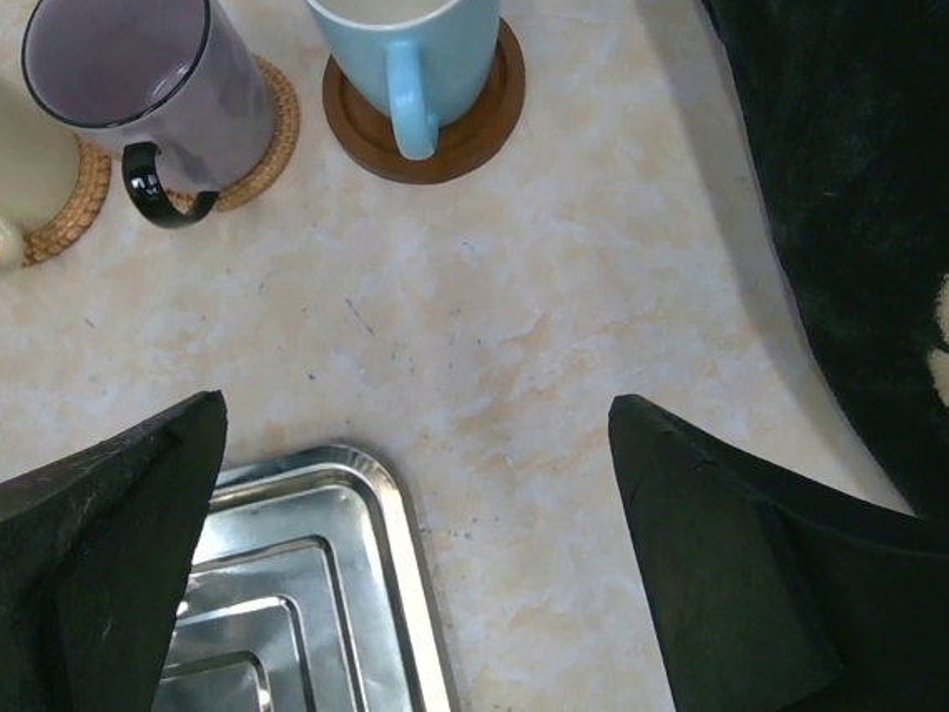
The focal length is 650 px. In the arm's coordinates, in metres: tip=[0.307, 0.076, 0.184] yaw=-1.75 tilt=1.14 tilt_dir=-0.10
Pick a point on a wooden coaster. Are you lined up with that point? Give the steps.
Wooden coaster: at (472, 138)
Where the gripper would land if lowered vertically: (481, 452)
Offset right in the picture ~ 0.001 m
Offset up in the picture ~ 0.157 m
Picture right, in the arm's axes = (cos(yaw), sin(yaw)) = (cos(-1.75), sin(-1.75)) = (-0.178, -0.984)
Picture up, in the arm's axes = (-sin(yaw), cos(yaw)) = (0.984, -0.178)
Move = offset right * picture right + offset up * picture up = 0.001 * (-0.178, -0.984) + 0.157 * (0.984, -0.178) = (0.154, -0.029) m
New position = tip + move = (0.307, 0.076) + (0.154, -0.029) = (0.461, 0.047) m
Distance to move = sqrt(0.154**2 + (-0.029)**2) = 0.157 m
Lined up (within 0.02 m)? 0.157 >= 0.02, so no
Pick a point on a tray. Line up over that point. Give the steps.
Tray: at (303, 611)
Where the gripper would land if lowered vertically: (481, 452)
Offset right in the picture ~ -0.084 m
Offset up in the picture ~ -0.072 m
Picture right, in the arm's axes = (cos(yaw), sin(yaw)) = (cos(-1.75), sin(-1.75)) = (-0.178, -0.984)
Picture up, in the arm's axes = (-sin(yaw), cos(yaw)) = (0.984, -0.178)
Move = offset right * picture right + offset up * picture up = -0.084 * (-0.178, -0.984) + (-0.072) * (0.984, -0.178) = (-0.056, 0.095) m
New position = tip + move = (0.307, 0.076) + (-0.056, 0.095) = (0.251, 0.171) m
Distance to move = sqrt((-0.056)**2 + 0.095**2) = 0.110 m
Lined up before moving (within 0.02 m)? 0.110 >= 0.02, so no
